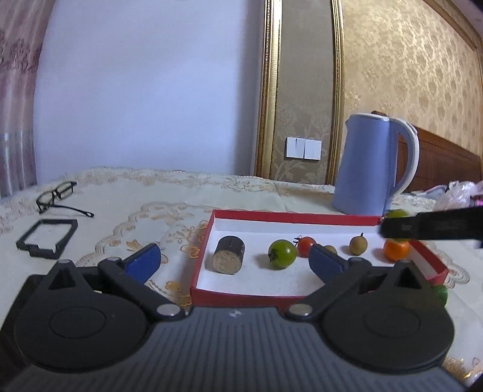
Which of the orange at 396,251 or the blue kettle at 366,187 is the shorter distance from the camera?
orange
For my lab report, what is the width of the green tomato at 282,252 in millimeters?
35
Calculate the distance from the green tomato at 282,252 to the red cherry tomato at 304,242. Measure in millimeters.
52
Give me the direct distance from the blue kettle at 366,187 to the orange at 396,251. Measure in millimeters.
201
